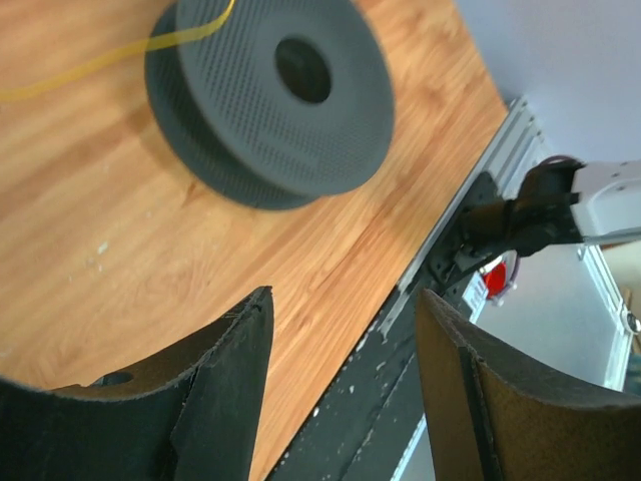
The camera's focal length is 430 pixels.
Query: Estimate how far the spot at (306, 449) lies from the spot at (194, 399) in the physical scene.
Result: My estimate is 331 millimetres.
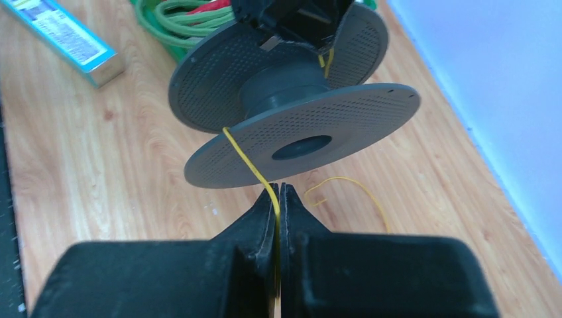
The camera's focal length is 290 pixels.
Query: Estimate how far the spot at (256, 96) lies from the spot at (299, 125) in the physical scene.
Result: My estimate is 52 millimetres.
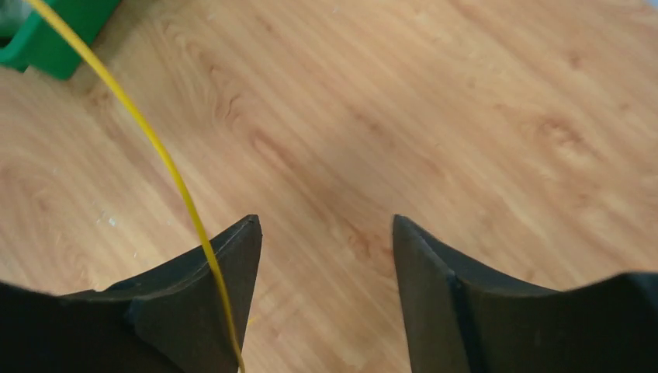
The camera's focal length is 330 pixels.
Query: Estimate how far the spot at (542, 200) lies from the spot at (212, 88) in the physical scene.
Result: My estimate is 312 millimetres.
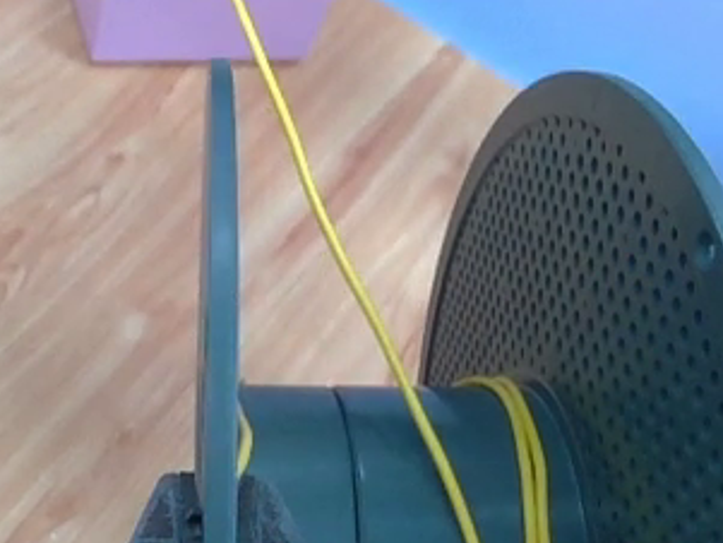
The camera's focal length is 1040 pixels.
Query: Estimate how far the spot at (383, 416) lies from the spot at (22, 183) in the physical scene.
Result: My estimate is 445 millimetres.
